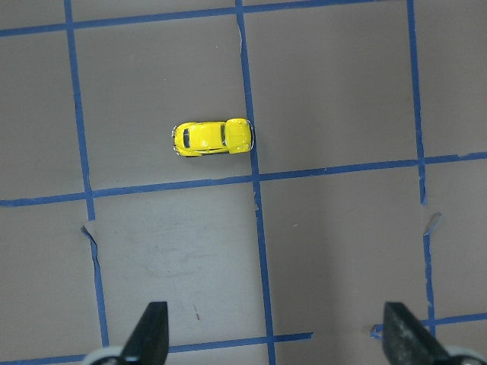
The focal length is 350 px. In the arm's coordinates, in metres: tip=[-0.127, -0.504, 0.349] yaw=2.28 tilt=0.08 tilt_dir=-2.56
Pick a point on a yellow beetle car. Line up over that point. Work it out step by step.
Yellow beetle car: pixel (195, 138)
Going straight down, the gripper lands at: (252, 215)
Error right in the image ≈ -0.076 m
Error up in the image ≈ 0.108 m
Image right, in the arm's axes = (cos(yaw), sin(yaw)) = (cos(2.28), sin(2.28)) = (-0.651, 0.759)
Image up, in the arm's axes = (-sin(yaw), cos(yaw)) = (-0.759, -0.651)
Move = error right × image right + error up × image up = -0.076 × (-0.651, 0.759) + 0.108 × (-0.759, -0.651) = (-0.032, -0.128) m
Goal = tip + move = (-0.127, -0.504) + (-0.032, -0.128) = (-0.159, -0.632) m
Length of the move = √((-0.032)² + (-0.128)²) = 0.132 m
Lined up before the move (within 0.02 m)? 0.132 ≥ 0.02, so no
